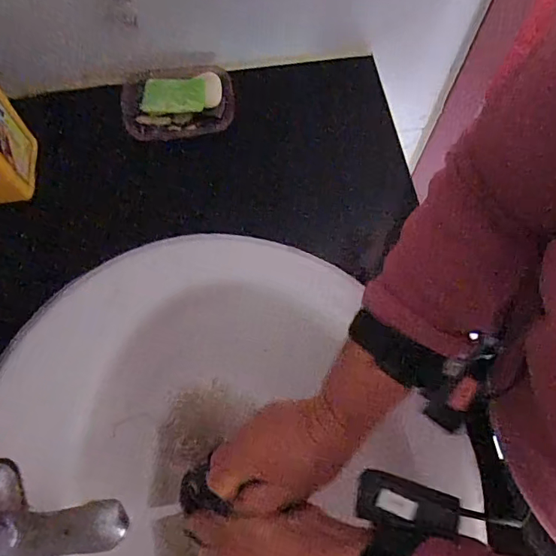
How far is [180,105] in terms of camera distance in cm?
57.3

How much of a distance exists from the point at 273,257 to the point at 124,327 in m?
0.17

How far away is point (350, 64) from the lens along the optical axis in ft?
2.07

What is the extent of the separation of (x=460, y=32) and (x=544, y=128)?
0.46 m

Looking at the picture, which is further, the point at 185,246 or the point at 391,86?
the point at 391,86

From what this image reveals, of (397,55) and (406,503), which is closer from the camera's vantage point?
(406,503)

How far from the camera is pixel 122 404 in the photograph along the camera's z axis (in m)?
0.51

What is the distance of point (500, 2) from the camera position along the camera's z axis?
2.006ft

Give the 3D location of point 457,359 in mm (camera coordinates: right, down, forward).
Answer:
(126, 57, 348)

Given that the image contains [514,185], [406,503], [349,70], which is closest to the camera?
[514,185]

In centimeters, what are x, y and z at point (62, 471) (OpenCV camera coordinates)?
(-20.3, 18.3, 46.6)

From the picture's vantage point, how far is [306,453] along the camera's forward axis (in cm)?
37.8

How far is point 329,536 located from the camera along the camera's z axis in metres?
0.37

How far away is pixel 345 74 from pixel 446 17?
0.15 metres

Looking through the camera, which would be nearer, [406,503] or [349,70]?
[406,503]

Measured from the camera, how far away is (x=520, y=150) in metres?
0.29

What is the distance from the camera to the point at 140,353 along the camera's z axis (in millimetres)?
518

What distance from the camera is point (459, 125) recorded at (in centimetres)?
78.3

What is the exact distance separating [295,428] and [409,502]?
9.6 cm

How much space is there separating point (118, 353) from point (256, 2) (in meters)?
0.44

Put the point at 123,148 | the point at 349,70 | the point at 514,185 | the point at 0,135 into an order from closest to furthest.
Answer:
1. the point at 514,185
2. the point at 0,135
3. the point at 123,148
4. the point at 349,70

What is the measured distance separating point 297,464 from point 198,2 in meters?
0.49

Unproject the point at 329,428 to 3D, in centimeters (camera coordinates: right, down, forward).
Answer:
(4.0, 11.6, 38.1)
